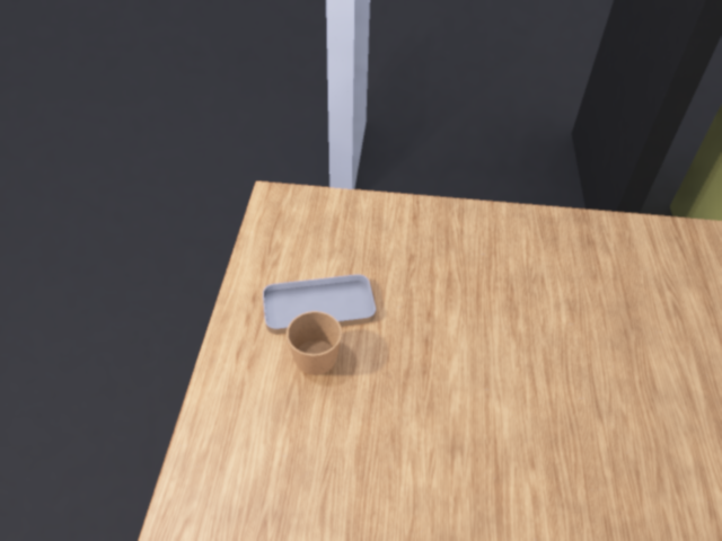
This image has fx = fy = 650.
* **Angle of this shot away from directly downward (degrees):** 42
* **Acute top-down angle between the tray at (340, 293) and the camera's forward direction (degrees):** 79
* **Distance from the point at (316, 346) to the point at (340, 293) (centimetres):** 12
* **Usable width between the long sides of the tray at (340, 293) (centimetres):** 10
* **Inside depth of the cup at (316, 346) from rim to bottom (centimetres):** 7
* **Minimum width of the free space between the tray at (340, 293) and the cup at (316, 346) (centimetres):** 2
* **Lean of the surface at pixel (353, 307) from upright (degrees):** 90
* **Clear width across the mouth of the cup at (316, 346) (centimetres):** 8
